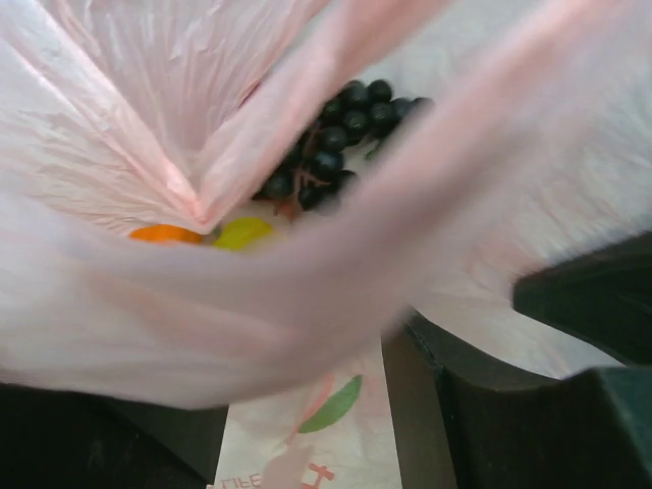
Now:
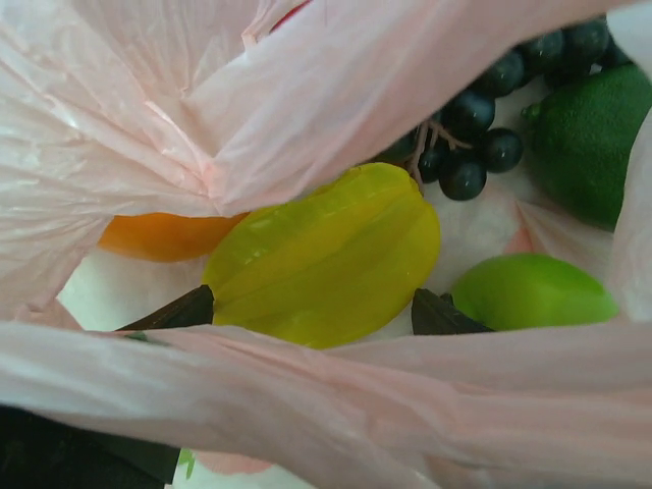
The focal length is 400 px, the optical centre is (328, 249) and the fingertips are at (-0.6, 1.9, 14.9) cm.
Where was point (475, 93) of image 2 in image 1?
[323, 151]
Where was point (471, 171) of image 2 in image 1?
[329, 197]
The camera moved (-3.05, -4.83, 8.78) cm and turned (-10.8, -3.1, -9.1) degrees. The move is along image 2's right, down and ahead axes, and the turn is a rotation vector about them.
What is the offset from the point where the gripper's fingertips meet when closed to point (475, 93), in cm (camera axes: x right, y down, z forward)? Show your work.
Same point in image 1: (323, 151)
Lens distortion: small
Without the rotation = (323, 151) rotated by (10.8, 3.1, 9.1) degrees = (368, 68)
Shift in x = 368 - 475 = -107 px
Pixels from centre = 368 - 328 = 40 px
Depth = (focal length * move right - pixels from centre * move ahead) / shift = (400 * (-3.05) - 40 * 8.78) / (-107) = (-1220 - 351.2) / (-107) = -1571.2 / (-107) = 14.7 cm
Right of the camera = (x - centre x) * depth / focal length = (475 - 328) * 14.7 / 400 = 5.4 cm
Down from the camera = (y - centre y) * depth / focal length = (93 - 249) * 14.7 / 400 = -5.7 cm
Offset = (right, down, depth) - fingertips = (5.4, -5.7, 14.7) - (-0.6, 1.9, 14.9) = (6.0, -7.6, -0.2) cm
Is that point where the fingertips would close? no
